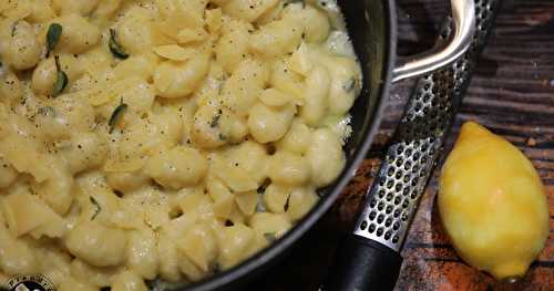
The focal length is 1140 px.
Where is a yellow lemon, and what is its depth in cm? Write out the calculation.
Pixel: (492, 204)
Edges: (468, 122), (513, 277)
Size in pixels = sqrt((513 - 468)^2 + (277 - 122)^2) = 161 px
Physical size: about 8.7 cm
Depth = focal length * physical size / size in pixels = 1140 * 8.7 / 161 = 61.6 cm
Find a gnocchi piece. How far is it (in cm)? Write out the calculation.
Pixel: (177, 167)
Edges: (144, 169), (206, 165)
Size in pixels = sqrt((206 - 144)^2 + (169 - 165)^2) = 62 px
Physical size: about 3.2 cm
Depth = focal length * physical size / size in pixels = 1140 * 3.2 / 62 = 58.8 cm
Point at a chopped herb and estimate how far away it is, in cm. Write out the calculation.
Pixel: (59, 79)
Edges: (59, 56), (59, 94)
Size in pixels = 94 - 56 = 38 px
Physical size: about 2.0 cm
Depth = focal length * physical size / size in pixels = 1140 * 2.0 / 38 = 60.0 cm
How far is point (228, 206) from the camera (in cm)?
58.2
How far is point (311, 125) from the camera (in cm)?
61.1
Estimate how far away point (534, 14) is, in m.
0.702
